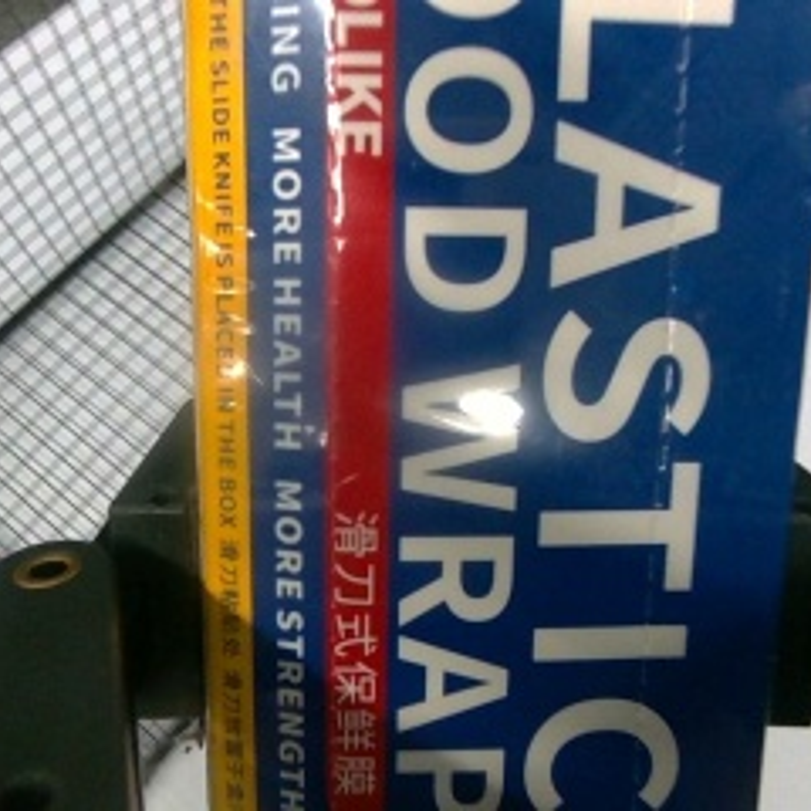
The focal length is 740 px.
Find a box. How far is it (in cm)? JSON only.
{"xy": [508, 177], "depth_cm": 5.0}
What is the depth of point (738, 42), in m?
0.05
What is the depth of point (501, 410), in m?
0.05
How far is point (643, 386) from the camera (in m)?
0.05
